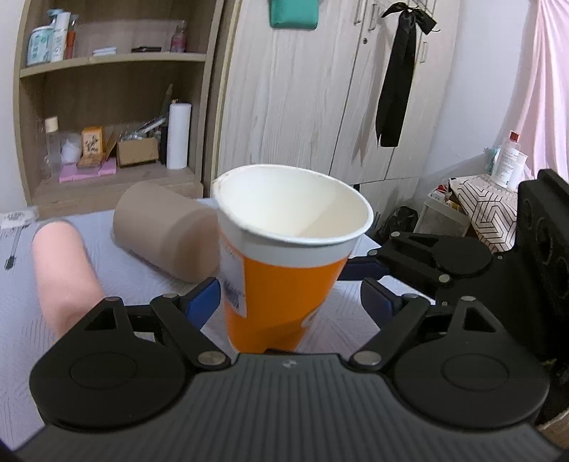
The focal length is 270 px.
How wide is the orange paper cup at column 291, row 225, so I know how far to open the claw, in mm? about 66 mm
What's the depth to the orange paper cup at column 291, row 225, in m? about 0.171 m
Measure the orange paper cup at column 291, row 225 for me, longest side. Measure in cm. about 10.6 cm
